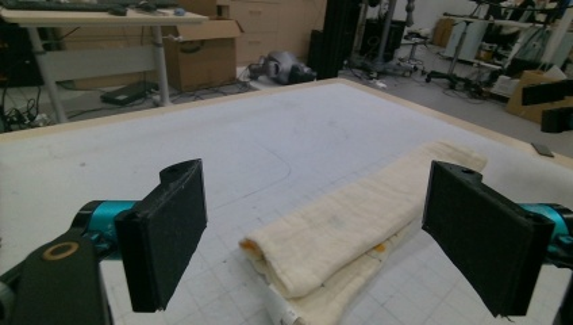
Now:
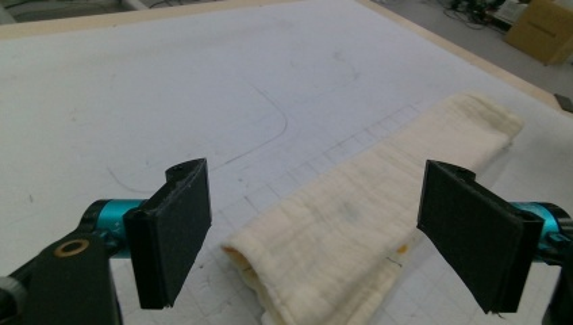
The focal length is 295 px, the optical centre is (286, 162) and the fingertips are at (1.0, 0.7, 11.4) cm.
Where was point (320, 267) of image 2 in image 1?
[313, 257]
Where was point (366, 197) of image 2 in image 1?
[350, 211]
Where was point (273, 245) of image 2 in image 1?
[276, 238]
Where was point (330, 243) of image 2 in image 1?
[321, 241]
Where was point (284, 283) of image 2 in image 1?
[284, 261]
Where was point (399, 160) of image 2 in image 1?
[377, 188]
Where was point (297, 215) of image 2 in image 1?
[296, 223]
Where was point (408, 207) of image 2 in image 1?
[383, 217]
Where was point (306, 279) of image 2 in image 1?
[302, 265]
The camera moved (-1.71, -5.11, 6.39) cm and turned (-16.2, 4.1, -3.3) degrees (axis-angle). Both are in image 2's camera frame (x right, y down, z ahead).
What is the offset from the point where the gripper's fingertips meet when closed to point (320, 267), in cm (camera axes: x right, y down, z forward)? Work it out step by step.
Same point in image 1: (313, 257)
Lens distortion: small
Corrected for the turn = (313, 257) rotated by (16.2, -4.1, 3.3) degrees = (288, 171)
Parallax in y = 171 - 267 = -96 px
Pixels from centre = 171 - 162 = 9 px
Depth = (focal length × move down - pixels from centre × move ahead) / parallax = (295 × (-5.11) - 9 × 6.39) / (-96) = (-1507.45 - 57.51) / (-96) = -1564.96 / (-96) = 16.3 cm
Right of the camera = (x - centre x) × depth / focal length = (320 - 286) × 16.3 / 295 = 1.9 cm
Down from the camera = (y - centre y) × depth / focal length = (267 - 162) × 16.3 / 295 = 5.8 cm
Offset = (right, down, depth) - fingertips = (1.9, 5.8, 16.3) - (1.0, 0.7, 11.4) = (0.9, 5.1, 4.9) cm
Is that point where the fingertips would close? no
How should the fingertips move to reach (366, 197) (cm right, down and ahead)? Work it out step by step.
Same point in image 1: (350, 211)
Lens distortion: small
Corrected for the turn = (350, 211) rotated by (16.2, -4.1, 3.3) degrees = (327, 130)
Parallax in y = 130 - 197 = -67 px
Pixels from centre = 130 - 162 = -32 px
Depth = (focal length × move down - pixels from centre × move ahead) / parallax = (295 × (-5.11) - (-32) × 6.39) / (-67) = (-1507.45 - (-204.48)) / (-67) = -1302.97 / (-67) = 19.4 cm
Right of the camera = (x - centre x) × depth / focal length = (366 - 286) × 19.4 / 295 = 5.3 cm
Down from the camera = (y - centre y) × depth / focal length = (197 - 162) × 19.4 / 295 = 2.3 cm
Offset = (right, down, depth) - fingertips = (5.3, 2.3, 19.4) - (1.0, 0.7, 11.4) = (4.3, 1.6, 8.0) cm
Is that point where the fingertips would close? no
